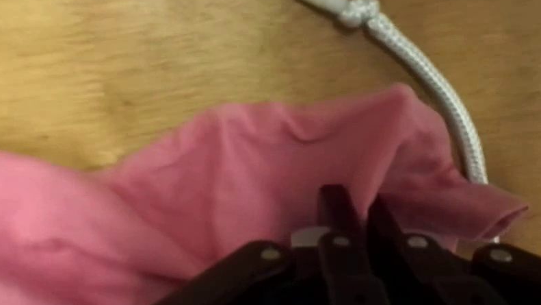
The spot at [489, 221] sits 16.8 cm from the camera.
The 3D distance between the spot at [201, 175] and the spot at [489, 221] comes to 9.7 cm.
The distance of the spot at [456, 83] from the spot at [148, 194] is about 11.4 cm.
